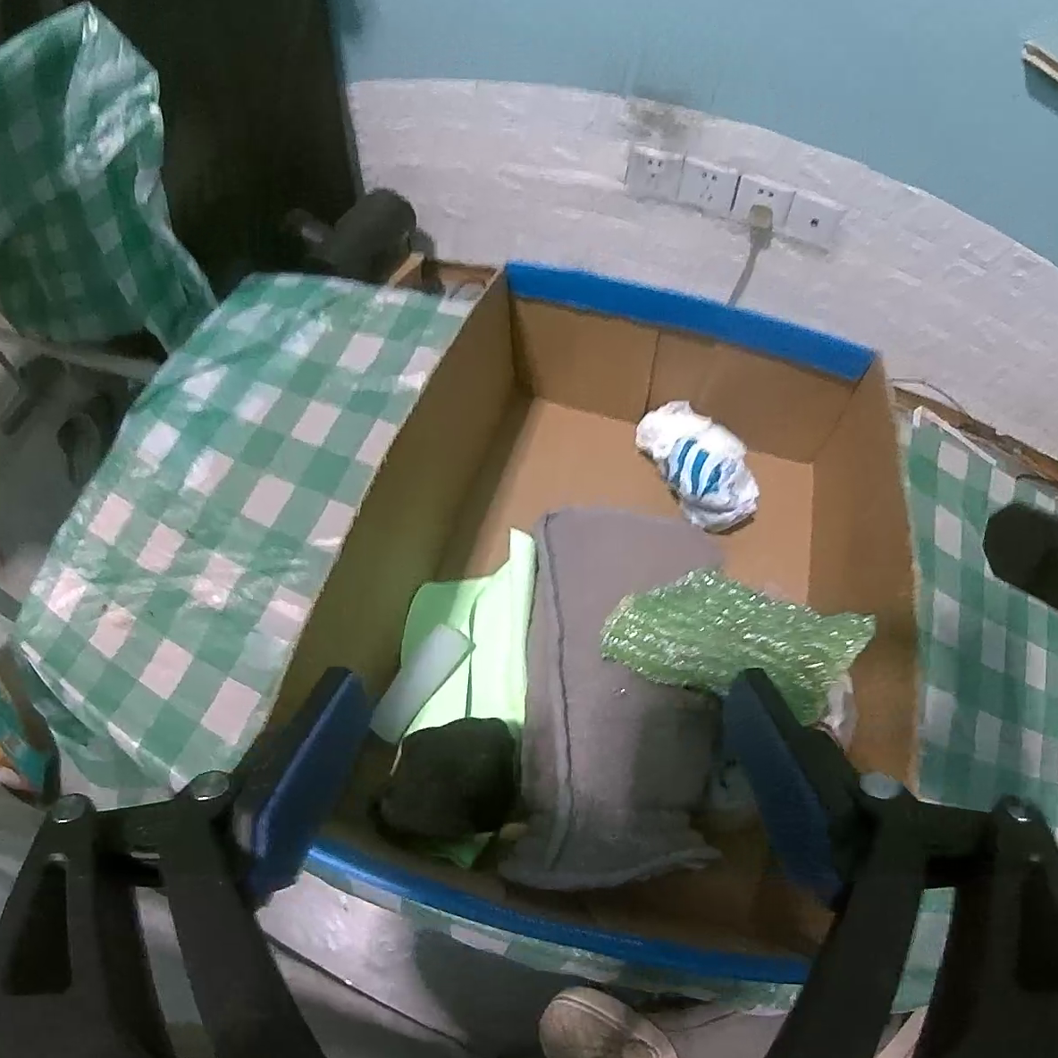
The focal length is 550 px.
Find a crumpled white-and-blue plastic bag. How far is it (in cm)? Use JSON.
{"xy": [699, 465], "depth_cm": 29.2}
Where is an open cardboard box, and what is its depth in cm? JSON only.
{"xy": [404, 496], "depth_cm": 24.6}
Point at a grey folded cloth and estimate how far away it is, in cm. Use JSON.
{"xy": [600, 684], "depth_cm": 24.2}
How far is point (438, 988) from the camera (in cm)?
50.9
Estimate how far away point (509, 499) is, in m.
0.341
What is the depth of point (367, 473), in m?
0.357
